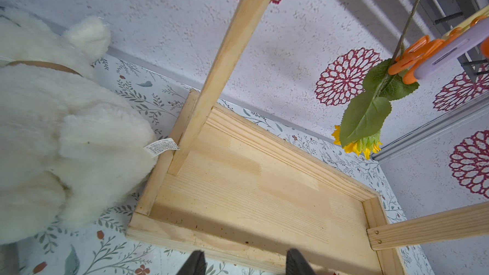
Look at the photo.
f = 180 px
For a student exercise: find the displacement, in the gripper frame, from the fingertips to the white plush toy at pixel column 56, row 134. Roughly is fine.
Answer:
15 cm to the left; 4 cm up; 7 cm forward
